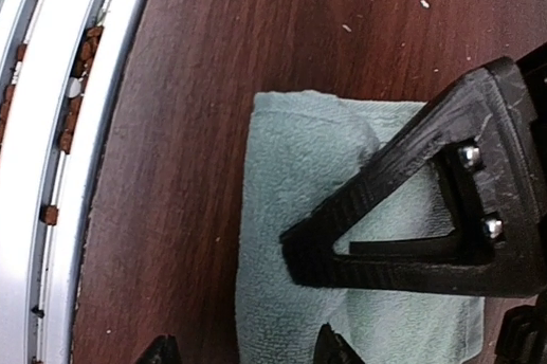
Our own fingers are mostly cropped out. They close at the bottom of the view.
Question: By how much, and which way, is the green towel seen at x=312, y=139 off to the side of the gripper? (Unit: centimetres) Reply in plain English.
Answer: From here, 2.0 cm to the right.

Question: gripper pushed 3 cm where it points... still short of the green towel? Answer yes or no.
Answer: Yes.

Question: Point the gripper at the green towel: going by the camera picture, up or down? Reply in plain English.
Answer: Go up.

